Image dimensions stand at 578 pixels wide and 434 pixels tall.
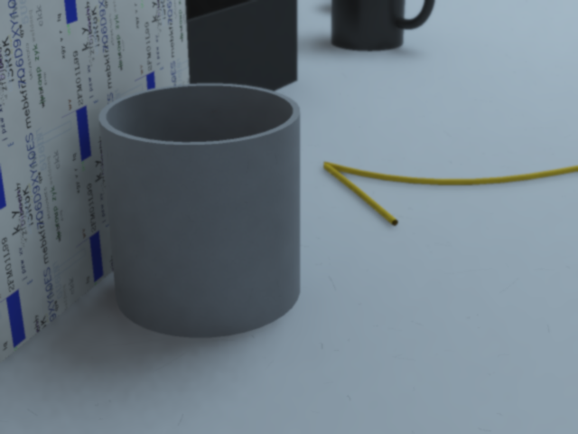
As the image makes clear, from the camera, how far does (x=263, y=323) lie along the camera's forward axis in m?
0.391

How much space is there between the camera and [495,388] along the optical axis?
0.348 meters

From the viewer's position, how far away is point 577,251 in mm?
455

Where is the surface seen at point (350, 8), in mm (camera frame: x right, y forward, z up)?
(57, 825, 190)

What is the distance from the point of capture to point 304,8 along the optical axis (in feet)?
3.340

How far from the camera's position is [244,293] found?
0.379 meters

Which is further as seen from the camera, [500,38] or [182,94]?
[500,38]

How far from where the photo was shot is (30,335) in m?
0.382

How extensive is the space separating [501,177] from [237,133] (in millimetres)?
186

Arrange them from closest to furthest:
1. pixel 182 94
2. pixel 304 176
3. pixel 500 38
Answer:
pixel 182 94 < pixel 304 176 < pixel 500 38

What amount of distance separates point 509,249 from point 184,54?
19.6 cm

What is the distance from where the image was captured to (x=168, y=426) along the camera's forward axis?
328mm

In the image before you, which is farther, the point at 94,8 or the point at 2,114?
the point at 94,8

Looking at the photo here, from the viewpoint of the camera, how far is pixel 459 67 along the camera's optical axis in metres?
0.782

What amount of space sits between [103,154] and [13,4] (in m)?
0.071

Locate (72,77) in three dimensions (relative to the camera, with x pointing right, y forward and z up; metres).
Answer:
(-0.092, 0.383, 0.059)

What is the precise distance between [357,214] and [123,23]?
6.56 inches
